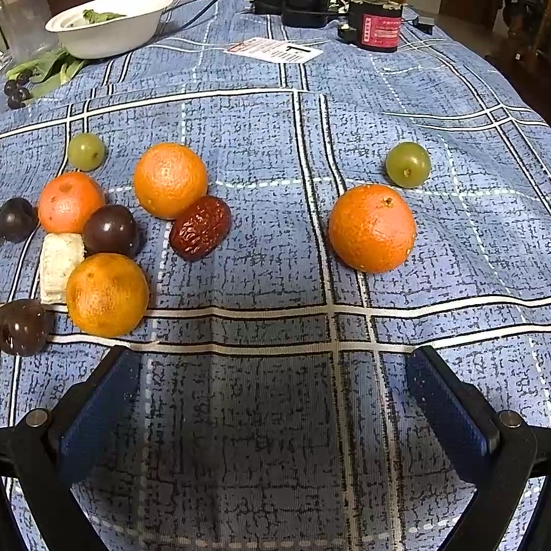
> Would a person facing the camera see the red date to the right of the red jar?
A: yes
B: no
A: yes
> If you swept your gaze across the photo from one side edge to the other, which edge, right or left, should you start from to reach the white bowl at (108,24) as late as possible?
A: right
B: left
A: right
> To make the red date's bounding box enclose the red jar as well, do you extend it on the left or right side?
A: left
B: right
B: right
